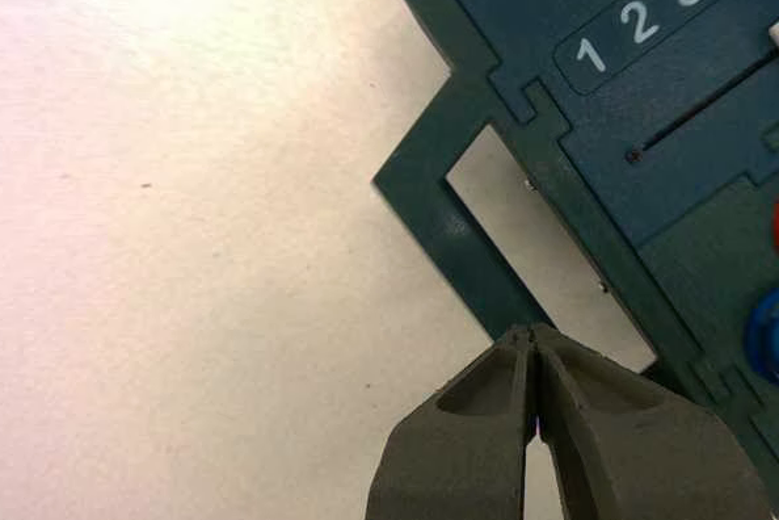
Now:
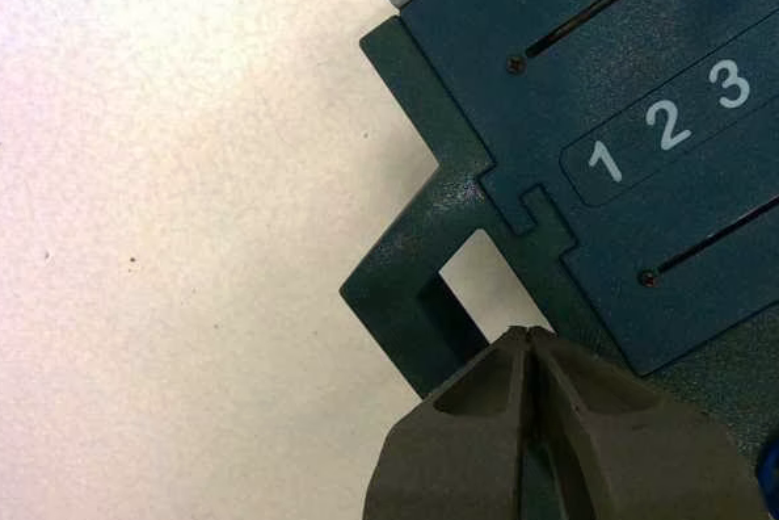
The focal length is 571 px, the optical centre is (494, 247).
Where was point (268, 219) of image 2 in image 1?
[279, 158]
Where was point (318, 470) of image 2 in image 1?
[296, 409]
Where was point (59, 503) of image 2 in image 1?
[40, 426]
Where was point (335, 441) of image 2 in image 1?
[316, 380]
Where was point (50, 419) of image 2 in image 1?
[46, 337]
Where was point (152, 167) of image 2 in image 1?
[181, 101]
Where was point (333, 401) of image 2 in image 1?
[319, 338]
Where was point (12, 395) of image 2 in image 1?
[14, 311]
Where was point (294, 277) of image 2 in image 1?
[296, 214]
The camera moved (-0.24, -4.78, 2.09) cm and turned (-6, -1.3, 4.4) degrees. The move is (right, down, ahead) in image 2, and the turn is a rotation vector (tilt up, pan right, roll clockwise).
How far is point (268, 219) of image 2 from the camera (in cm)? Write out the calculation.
In image 1: (279, 158)
Lens distortion: small
Without the rotation = (279, 158) rotated by (6, 1.3, -4.4) degrees = (281, 113)
Parallax in y = 113 - 219 = -106 px
Pixels from centre = 113 - 247 = -134 px
Depth = (focal length * move down - pixels from centre * move ahead) / parallax = (571 * (-4.78) - (-134) * 2.09) / (-106) = (-2729.38 - (-280.06)) / (-106) = -2449.32 / (-106) = 23.1 cm
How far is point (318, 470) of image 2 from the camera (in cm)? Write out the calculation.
In image 1: (296, 409)
Lens distortion: small
Without the rotation = (296, 409) rotated by (6, 1.3, -4.4) degrees = (325, 359)
Parallax in y = 359 - 470 = -111 px
Pixels from centre = 359 - 247 = 112 px
Depth = (focal length * move down - pixels from centre * move ahead) / parallax = (571 * (-4.78) - 112 * 2.09) / (-111) = (-2729.38 - 234.08) / (-111) = -2963.46 / (-111) = 26.7 cm
